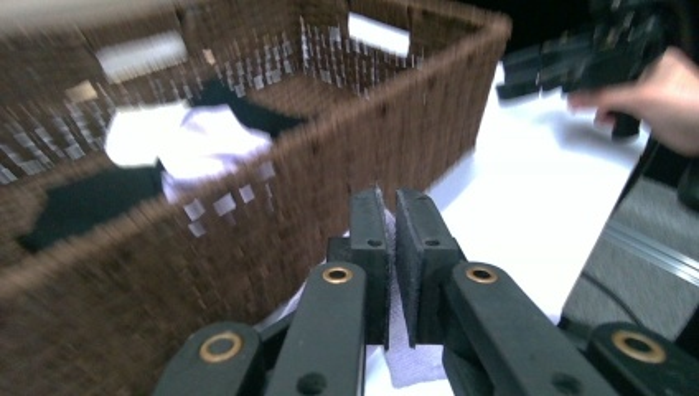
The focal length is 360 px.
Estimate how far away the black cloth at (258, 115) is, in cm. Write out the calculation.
Real span ≈ 8.6 cm
Opposite edges: (203, 92), (290, 128)
Apparent span = √((290 − 203)² + (128 − 92)²) = 94 px
Distance = focal length × real span / apparent span = 360 × 8.6 / 94 = 32.9 cm
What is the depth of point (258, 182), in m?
0.158
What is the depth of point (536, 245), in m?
0.283
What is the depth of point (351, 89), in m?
0.429
